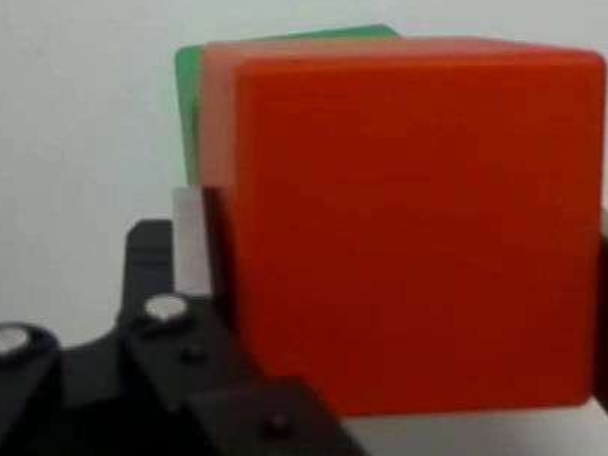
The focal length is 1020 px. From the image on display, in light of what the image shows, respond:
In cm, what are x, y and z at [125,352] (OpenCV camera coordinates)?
(-2.1, 1.5, 12.2)

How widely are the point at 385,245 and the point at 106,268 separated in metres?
0.111

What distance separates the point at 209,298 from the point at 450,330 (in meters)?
0.038

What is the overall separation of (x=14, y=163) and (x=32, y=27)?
0.032 metres

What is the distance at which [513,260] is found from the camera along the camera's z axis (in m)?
0.151

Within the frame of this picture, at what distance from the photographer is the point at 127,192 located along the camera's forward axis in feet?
0.772

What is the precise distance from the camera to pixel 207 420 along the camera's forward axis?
9.9cm

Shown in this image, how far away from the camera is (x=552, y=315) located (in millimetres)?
154

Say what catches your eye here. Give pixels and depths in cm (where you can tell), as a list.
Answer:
- green cube (188, 84)
- orange cube (418, 230): 14.7 cm

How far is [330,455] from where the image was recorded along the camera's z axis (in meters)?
0.094

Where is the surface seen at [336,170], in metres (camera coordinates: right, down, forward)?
(0.004, -0.008, 0.143)

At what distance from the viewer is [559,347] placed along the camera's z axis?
0.510 ft

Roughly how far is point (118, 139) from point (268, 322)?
0.320 feet

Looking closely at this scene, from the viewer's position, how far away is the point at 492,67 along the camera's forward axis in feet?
0.469

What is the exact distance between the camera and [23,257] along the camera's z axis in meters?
0.237
